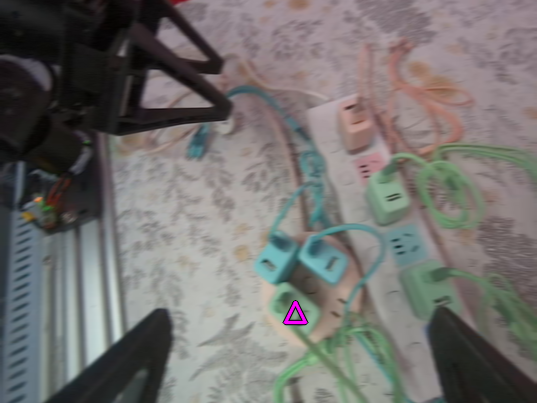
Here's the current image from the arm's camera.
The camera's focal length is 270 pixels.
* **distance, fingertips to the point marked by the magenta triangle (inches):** 5.5
